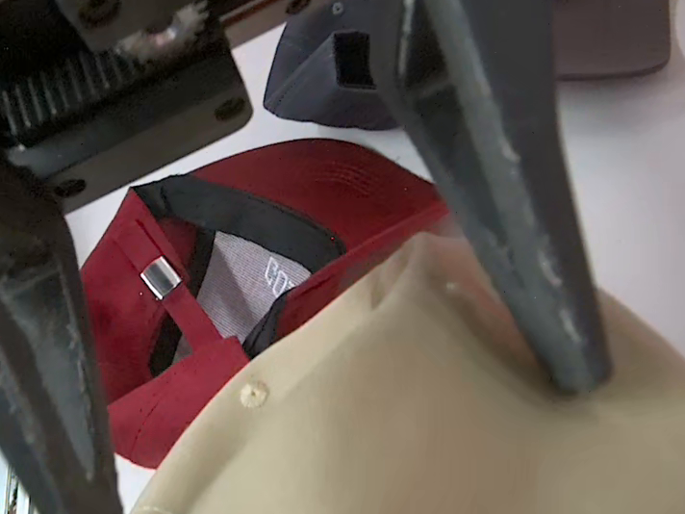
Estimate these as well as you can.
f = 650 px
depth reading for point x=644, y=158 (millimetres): 398
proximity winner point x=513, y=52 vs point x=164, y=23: point x=513, y=52
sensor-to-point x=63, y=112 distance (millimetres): 130
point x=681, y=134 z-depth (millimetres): 399
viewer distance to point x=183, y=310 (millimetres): 377
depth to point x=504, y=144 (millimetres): 105
